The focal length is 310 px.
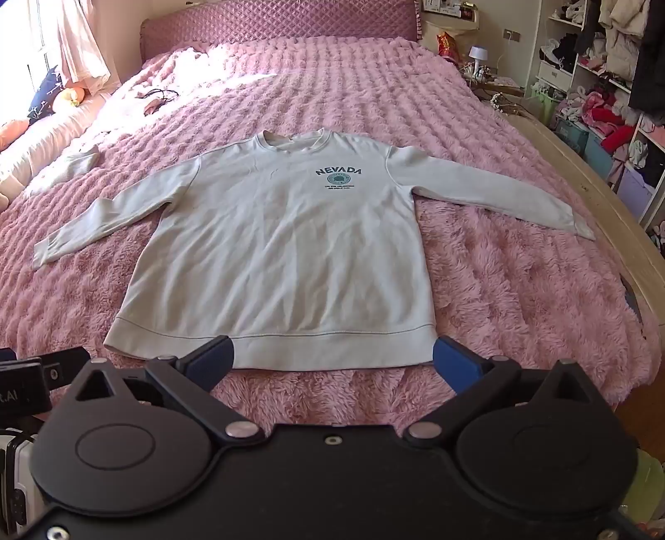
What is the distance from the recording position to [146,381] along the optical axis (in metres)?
0.076

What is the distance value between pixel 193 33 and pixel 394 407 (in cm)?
239.2

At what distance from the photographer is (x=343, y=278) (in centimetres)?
44.4

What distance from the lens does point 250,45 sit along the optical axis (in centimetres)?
155.9

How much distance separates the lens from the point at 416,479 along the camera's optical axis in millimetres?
45

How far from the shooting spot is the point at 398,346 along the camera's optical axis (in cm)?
37.6

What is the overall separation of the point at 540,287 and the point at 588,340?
0.123 metres

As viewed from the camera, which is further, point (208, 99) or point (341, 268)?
point (208, 99)

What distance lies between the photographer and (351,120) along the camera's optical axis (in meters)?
0.834

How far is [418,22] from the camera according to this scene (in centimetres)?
156.8

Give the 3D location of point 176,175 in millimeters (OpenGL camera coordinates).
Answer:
(-371, 215, -641)

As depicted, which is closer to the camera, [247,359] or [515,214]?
[247,359]

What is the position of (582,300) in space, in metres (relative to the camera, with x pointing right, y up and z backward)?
(0.409, -0.054, -0.385)

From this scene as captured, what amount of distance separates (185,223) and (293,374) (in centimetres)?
35.8

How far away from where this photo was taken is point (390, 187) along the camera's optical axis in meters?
0.598

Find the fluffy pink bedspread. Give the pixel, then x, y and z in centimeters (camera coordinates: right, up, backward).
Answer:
(499, 291), at (24.7, -3.6, -41.6)

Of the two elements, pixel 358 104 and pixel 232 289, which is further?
pixel 358 104

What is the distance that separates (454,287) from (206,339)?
0.359 meters

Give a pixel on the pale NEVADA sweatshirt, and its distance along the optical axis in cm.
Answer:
(274, 245), 48.6 cm
